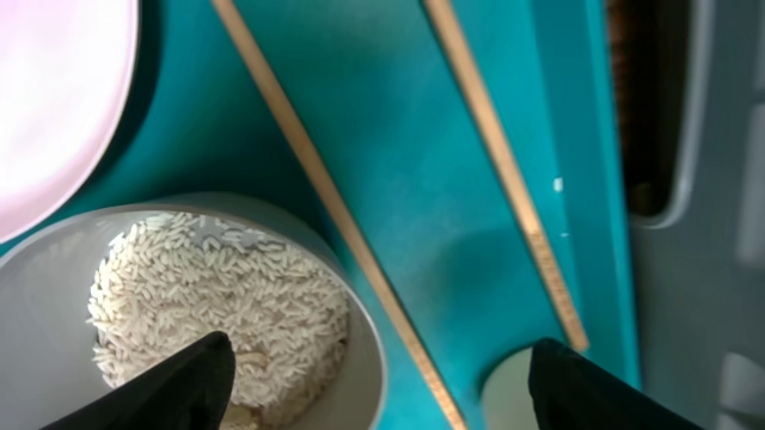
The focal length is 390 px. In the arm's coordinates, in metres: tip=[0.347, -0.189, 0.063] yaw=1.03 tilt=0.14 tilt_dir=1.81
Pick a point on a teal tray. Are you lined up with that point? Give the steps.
Teal tray: pixel (352, 51)
Spot straight below the gripper: (366, 245)
Gap right in the picture ≈ -0.005 m
Gap up in the picture ≈ 0.070 m
Picture right, in the arm's axes = (cos(yaw), sin(yaw)) = (cos(1.03), sin(1.03)) = (0.515, 0.857)
Picture up, in the arm's axes = (-sin(yaw), cos(yaw)) = (-0.857, 0.515)
Move = gap right × picture right + gap up × picture up = -0.005 × (0.515, 0.857) + 0.070 × (-0.857, 0.515) = (-0.063, 0.032) m
Target = tip + move = (0.347, -0.189) + (-0.063, 0.032) = (0.284, -0.157) m
Distance to move = √((-0.063)² + 0.032²) = 0.071 m
Lined up (within 0.02 m)? 0.071 ≥ 0.02, so no
